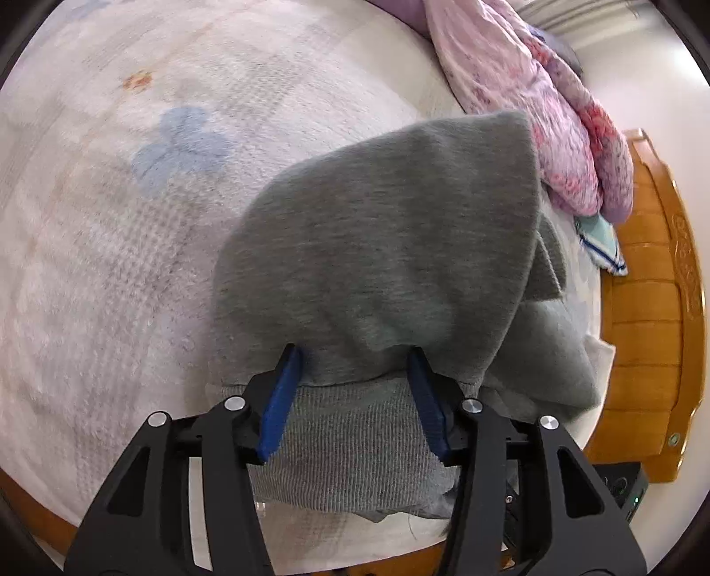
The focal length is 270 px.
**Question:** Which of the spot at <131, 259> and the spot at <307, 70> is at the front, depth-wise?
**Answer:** The spot at <131, 259>.

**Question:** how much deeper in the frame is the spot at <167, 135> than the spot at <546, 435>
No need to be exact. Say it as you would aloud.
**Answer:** Eleven centimetres.

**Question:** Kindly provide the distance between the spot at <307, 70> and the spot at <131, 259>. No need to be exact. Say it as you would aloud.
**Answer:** Twenty-seven centimetres.

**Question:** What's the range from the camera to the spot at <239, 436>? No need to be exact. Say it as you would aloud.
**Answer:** Six centimetres.

